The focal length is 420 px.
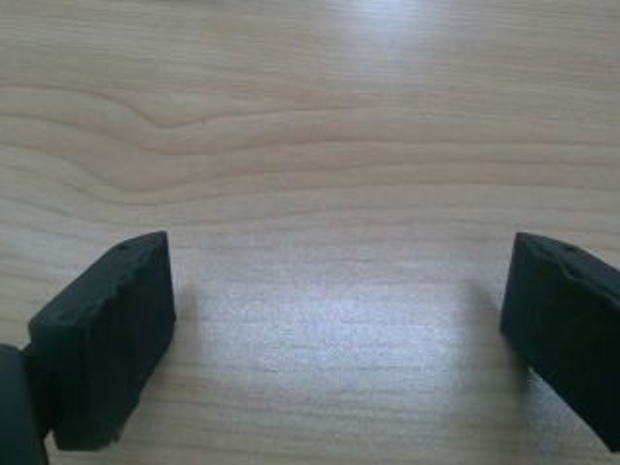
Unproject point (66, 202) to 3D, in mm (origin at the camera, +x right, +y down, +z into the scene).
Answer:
(-70, -9, 119)

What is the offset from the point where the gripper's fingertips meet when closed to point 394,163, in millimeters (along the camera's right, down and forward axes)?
(19, -27, 15)

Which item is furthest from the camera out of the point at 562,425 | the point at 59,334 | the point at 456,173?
the point at 456,173

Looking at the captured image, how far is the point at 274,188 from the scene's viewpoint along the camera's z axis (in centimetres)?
12.2

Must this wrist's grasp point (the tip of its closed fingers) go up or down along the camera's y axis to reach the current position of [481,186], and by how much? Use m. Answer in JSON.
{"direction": "up", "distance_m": 0.020}

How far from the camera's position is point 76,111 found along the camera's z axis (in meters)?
0.135

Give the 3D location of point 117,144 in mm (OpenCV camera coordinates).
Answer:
(-60, -27, 128)

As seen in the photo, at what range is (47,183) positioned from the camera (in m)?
0.121

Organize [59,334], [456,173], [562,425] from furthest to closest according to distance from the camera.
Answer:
[456,173]
[562,425]
[59,334]

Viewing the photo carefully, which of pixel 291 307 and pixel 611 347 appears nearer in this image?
pixel 611 347

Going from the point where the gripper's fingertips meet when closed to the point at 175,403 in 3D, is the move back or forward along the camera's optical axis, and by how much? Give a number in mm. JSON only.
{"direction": "back", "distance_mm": 18}

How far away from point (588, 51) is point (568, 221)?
0.075 metres

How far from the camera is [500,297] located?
10.9 centimetres

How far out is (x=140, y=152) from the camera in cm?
12.7

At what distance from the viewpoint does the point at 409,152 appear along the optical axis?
12.9 cm

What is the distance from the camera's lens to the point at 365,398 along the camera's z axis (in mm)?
96

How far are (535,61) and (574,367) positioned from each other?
0.118 meters

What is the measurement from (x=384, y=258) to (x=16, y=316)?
94mm

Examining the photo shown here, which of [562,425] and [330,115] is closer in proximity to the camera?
[562,425]

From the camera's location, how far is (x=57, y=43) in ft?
0.492

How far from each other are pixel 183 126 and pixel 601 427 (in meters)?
0.126

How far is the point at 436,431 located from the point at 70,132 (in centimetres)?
13.3

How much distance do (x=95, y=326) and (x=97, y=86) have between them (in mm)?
108

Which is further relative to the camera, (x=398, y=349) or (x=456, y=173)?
(x=456, y=173)

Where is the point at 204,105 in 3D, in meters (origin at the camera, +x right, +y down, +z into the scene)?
(-0.034, -0.041, 0.136)

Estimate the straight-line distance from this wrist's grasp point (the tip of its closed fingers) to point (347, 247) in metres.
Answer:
0.005

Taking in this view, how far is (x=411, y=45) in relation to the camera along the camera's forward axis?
152mm
